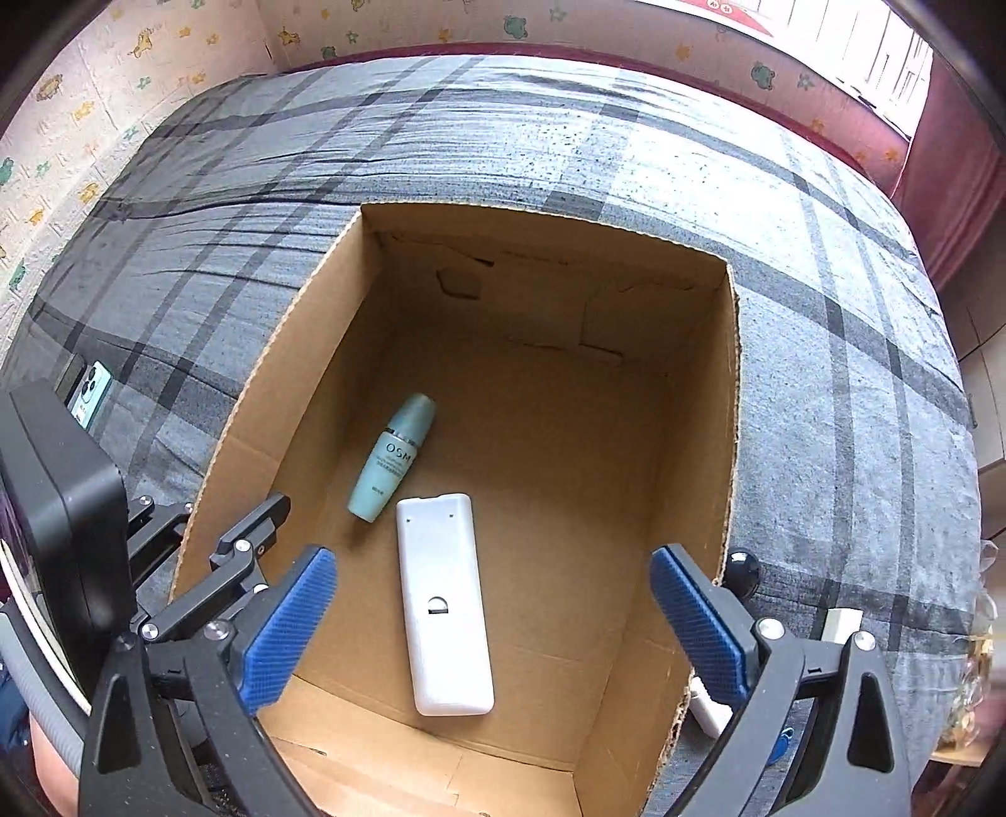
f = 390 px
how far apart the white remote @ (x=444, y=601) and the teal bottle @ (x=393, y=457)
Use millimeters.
91 millimetres
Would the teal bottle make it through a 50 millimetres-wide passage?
yes
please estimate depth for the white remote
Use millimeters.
204 millimetres
